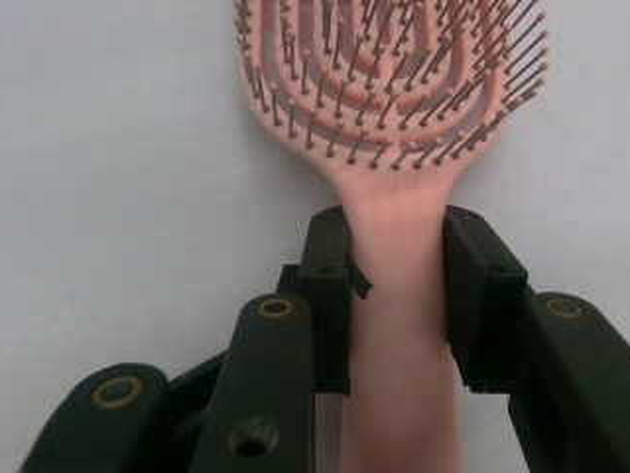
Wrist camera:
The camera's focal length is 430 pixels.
Please tell me the depth of pixel column 150, row 355 as seen from the camera. Tell me briefly.
Close to 4.5 inches.
I'd like the distance from the camera to pixel column 276, row 58. Tell me briefly.
I'd say 3.6 inches.
So how far away from us is pixel column 367, row 85 in this picture? Tell me briefly.
The camera is 3.5 inches from pixel column 367, row 85.
Estimate the camera's range to pixel column 126, row 73. Tell me briefly.
I'd say 4.8 inches.
What is the distance between the camera and pixel column 189, row 422? Tell me briefly.
Depth: 2.6 inches.
camera to pixel column 424, row 136 distance pls
Tell me briefly.
Depth: 3.5 inches.
